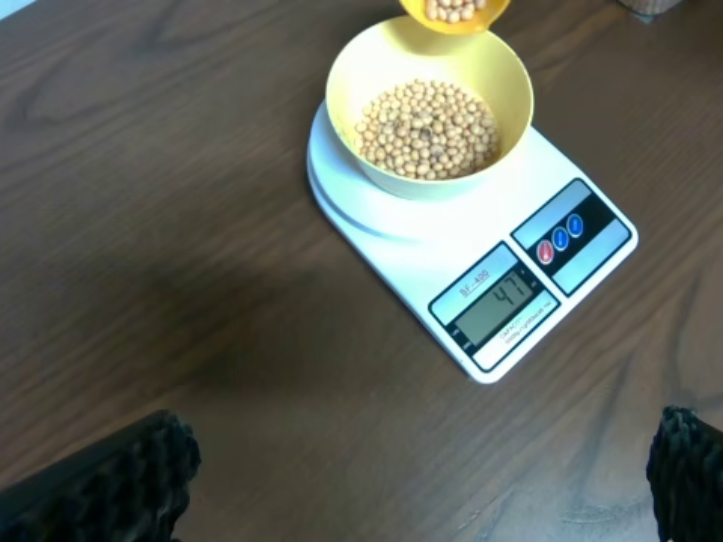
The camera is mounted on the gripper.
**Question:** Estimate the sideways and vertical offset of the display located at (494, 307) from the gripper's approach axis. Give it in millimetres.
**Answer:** Right: 42 millimetres, down: 81 millimetres.

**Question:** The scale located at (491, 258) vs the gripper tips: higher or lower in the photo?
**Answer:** Higher.

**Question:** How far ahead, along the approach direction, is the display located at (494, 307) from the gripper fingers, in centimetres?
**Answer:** 19.1 centimetres.

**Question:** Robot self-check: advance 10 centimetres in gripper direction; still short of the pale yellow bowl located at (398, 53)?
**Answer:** Yes.

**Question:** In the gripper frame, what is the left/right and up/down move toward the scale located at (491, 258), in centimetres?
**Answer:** Right: 4.1 centimetres, down: 5.7 centimetres.

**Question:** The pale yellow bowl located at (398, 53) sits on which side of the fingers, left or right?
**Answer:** Left.

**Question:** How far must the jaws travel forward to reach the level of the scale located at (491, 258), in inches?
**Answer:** 8.3 inches.

